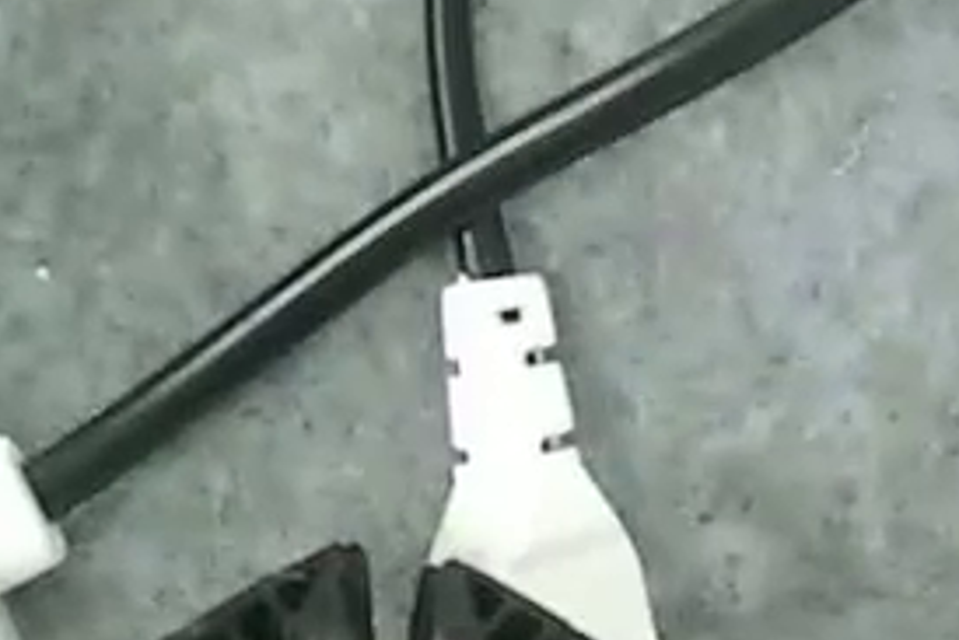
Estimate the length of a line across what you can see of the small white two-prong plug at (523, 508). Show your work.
Physical size ≈ 1.6 cm
Edge pixels: (433, 543), (593, 482)
Size in the image = √((593 - 433)² + (543 - 482)²) = 171 px
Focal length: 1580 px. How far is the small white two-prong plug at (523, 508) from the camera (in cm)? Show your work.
Distance = focal length · physical size / size in the image = 1580 · 1.6 / 171 = 14.8 cm
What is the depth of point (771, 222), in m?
0.149
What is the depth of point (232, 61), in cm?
14.3
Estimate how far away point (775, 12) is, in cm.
14.4
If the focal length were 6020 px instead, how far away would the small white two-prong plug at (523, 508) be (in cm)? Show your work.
Distance = focal length · physical size / size in the image = 6020 · 1.6 / 171 = 56.3 cm
